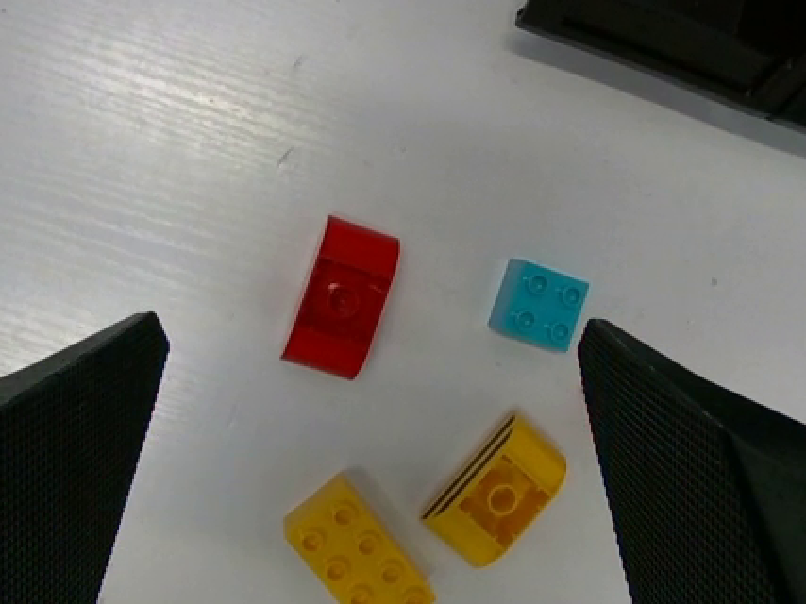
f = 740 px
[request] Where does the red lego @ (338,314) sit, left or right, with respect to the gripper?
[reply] Left
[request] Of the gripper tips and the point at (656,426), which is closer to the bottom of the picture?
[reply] The point at (656,426)
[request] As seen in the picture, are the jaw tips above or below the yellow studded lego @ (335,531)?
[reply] Above
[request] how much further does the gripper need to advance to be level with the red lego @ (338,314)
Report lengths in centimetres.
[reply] Around 8.3 centimetres
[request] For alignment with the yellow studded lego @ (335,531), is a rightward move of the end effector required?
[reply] No
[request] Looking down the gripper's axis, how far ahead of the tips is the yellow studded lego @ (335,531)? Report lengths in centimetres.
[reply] Around 1.8 centimetres
